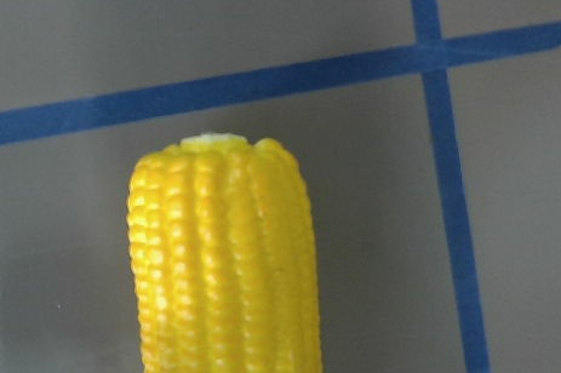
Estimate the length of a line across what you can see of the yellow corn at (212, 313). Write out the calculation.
True size: about 4.8 cm
Opposite edges: (139, 318), (317, 307)
Apparent size = sqrt((317 - 139)^2 + (318 - 307)^2) = 178 px
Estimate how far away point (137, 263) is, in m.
0.15
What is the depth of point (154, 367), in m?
0.15
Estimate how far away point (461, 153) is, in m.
0.20
